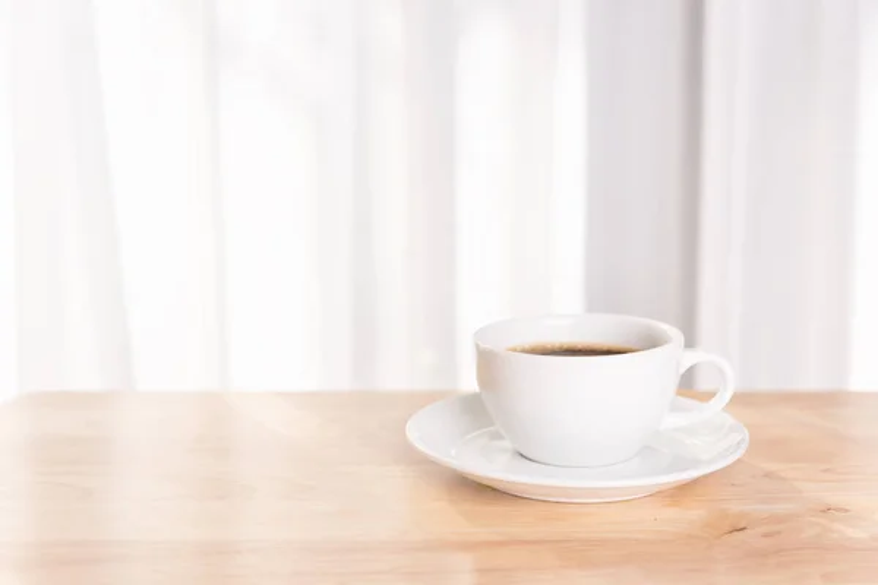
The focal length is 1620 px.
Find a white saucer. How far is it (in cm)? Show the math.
Pixel: (540, 481)
Edges: (409, 440), (733, 461)
Size in the image = √((733 - 409)² + (461 - 440)²) = 325 px
Real size ≈ 14.5 cm
Depth = focal length · real size / size in the image = 1620 · 14.5 / 325 = 72.3 cm
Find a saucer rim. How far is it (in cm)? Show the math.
Pixel: (569, 483)
Edges: (409, 442), (736, 459)
Size in the image = √((736 - 409)² + (459 - 442)²) = 327 px
Real size ≈ 13.7 cm
Depth = focal length · real size / size in the image = 1620 · 13.7 / 327 = 67.9 cm
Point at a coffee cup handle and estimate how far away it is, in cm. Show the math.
Pixel: (714, 401)
Edges: (684, 426), (719, 357)
Size in the image = √((719 - 684)² + (426 - 357)²) = 77 px
Real size ≈ 3.5 cm
Depth = focal length · real size / size in the image = 1620 · 3.5 / 77 = 73.6 cm
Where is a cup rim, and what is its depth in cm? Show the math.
Pixel: (621, 316)
Edges: (473, 334), (682, 334)
Size in the image = 682 - 473 = 209 px
Real size ≈ 9.3 cm
Depth = focal length · real size / size in the image = 1620 · 9.3 / 209 = 72.1 cm
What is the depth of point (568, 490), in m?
0.668
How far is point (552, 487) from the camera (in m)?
0.666
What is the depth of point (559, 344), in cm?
76.6
